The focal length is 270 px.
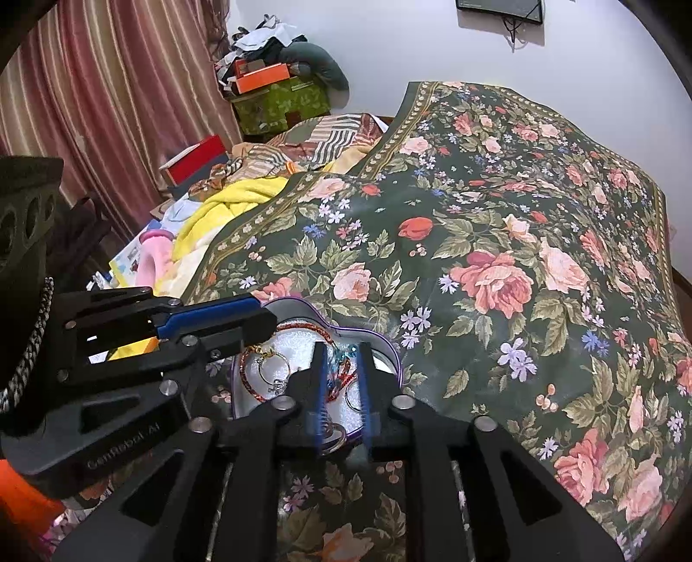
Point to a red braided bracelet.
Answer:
(303,329)

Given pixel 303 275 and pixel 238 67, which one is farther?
pixel 238 67

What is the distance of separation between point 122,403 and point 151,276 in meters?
0.589

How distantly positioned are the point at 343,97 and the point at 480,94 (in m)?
1.246

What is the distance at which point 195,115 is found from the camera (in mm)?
1246

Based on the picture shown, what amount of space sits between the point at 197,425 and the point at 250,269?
18.5 centimetres

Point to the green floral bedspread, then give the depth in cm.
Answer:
(498, 242), 18.3 cm

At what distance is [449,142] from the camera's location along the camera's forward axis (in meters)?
0.418

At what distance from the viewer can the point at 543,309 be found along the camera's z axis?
143 mm

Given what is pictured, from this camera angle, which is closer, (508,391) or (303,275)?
(508,391)

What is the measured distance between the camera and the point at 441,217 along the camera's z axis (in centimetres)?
21.0

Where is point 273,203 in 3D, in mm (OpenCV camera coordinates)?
(-79, -103, 317)

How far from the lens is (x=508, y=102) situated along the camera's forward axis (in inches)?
17.10

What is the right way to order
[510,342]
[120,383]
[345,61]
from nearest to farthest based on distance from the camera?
[120,383]
[510,342]
[345,61]

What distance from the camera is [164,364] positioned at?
0.267 ft

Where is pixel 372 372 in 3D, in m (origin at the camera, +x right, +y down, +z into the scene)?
(0.013, 0.032, 0.095)

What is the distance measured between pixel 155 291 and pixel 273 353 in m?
0.340

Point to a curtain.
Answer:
[108, 87]

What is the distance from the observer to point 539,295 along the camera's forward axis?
0.150 m

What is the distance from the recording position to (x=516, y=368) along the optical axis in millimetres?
130
